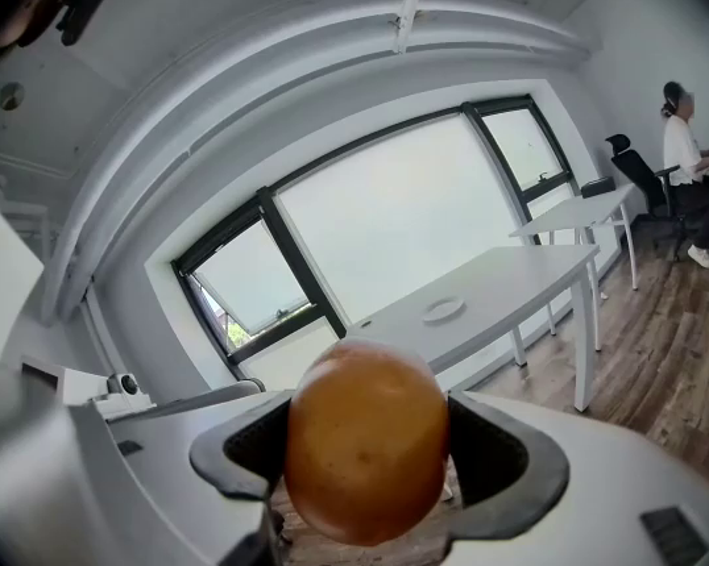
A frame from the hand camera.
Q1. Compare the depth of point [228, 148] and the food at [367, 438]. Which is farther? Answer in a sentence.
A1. Point [228, 148] is the farther one.

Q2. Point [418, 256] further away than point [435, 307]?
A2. Yes.

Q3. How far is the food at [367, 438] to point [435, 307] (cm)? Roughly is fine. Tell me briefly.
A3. Straight line: 65 cm.

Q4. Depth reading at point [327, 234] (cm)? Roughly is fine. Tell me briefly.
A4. Maybe 132 cm.

